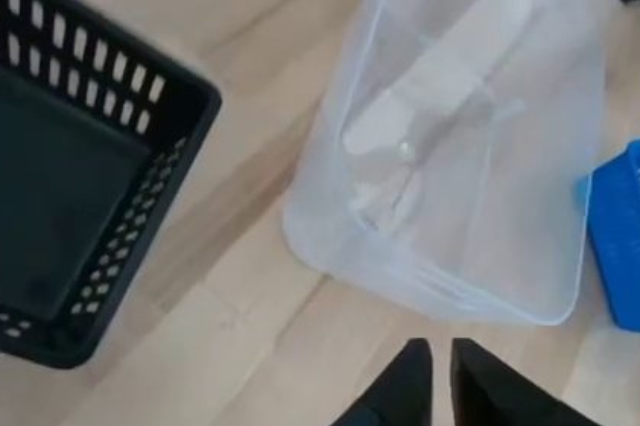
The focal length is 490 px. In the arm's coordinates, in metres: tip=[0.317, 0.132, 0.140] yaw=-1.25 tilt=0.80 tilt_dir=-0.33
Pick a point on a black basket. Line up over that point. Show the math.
Black basket: pixel (11, 178)
Where the gripper would land: (252, 378)
Gap right in the image ≈ -0.101 m
Gap up in the image ≈ 0.071 m
Image right, in the arm's axes = (cos(yaw), sin(yaw)) = (cos(-1.25), sin(-1.25)) = (0.315, -0.949)
Image up, in the arm's axes = (-sin(yaw), cos(yaw)) = (0.949, 0.315)
Move = gap right · image right + gap up · image up = -0.101 · (0.315, -0.949) + 0.071 · (0.949, 0.315) = (0.036, 0.118) m
Target = tip + move = (0.317, 0.132) + (0.036, 0.118) = (0.353, 0.250) m
Distance to move = √(0.036² + 0.118²) = 0.123 m
Already lined up (within 0.02 m)? 0.123 ≥ 0.02, so no
